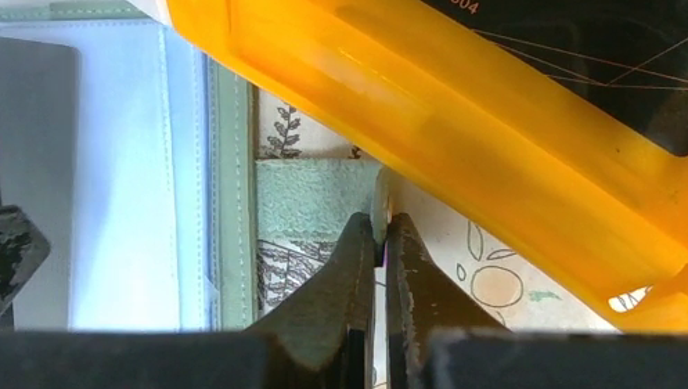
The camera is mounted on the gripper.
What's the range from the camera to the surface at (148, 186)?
From the viewpoint of this photo, the surface at (148, 186) is 6.6 inches away.
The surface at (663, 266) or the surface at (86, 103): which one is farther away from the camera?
Of the surface at (663, 266) and the surface at (86, 103), the one with the larger depth is the surface at (86, 103).
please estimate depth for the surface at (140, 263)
The camera is separated from the surface at (140, 263) by 6.8 inches.
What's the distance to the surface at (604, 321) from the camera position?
The camera is separated from the surface at (604, 321) by 5.7 inches.
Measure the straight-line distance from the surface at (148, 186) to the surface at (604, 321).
The Euclidean distance from the surface at (148, 186) to the surface at (604, 321) measures 4.9 inches.
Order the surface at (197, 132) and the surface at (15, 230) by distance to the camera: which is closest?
The nearer to the camera, of the surface at (197, 132) and the surface at (15, 230), is the surface at (15, 230).
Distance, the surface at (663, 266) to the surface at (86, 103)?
The segment joining the surface at (663, 266) and the surface at (86, 103) has a length of 5.8 inches.
